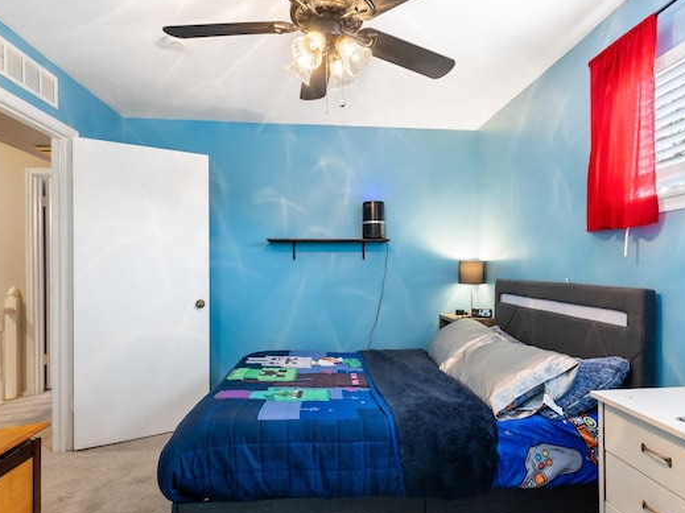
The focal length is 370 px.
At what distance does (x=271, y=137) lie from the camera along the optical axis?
3462 mm

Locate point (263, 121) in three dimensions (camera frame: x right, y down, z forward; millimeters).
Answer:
(-708, -1221, 3440)

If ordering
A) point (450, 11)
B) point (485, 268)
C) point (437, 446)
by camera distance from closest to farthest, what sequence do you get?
point (437, 446), point (450, 11), point (485, 268)

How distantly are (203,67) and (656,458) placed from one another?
10.0 ft

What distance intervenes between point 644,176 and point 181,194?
301cm

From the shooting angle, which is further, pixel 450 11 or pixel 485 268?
pixel 485 268

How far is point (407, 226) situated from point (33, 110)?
2784 millimetres

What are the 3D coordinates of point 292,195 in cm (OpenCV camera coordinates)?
(-45, -56, 346)

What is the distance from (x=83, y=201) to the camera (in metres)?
2.74

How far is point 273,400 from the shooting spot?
70.6 inches

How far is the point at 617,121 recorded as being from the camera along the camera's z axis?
1769 mm

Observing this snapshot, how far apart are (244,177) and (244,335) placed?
1.44 m

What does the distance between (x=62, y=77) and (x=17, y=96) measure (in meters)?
0.50

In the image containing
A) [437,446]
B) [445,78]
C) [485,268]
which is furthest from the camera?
[485,268]

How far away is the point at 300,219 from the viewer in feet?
11.3

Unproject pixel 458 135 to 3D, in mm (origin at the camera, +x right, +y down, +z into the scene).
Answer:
(1125, -1165, 3524)

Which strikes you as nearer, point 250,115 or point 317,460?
point 317,460

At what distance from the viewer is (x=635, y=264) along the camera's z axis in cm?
171

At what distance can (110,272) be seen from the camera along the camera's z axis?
2.80 meters

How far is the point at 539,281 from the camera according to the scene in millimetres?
2427

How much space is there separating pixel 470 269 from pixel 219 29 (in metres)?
2.54

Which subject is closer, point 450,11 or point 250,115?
point 450,11

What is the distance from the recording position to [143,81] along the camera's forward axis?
2.76 meters
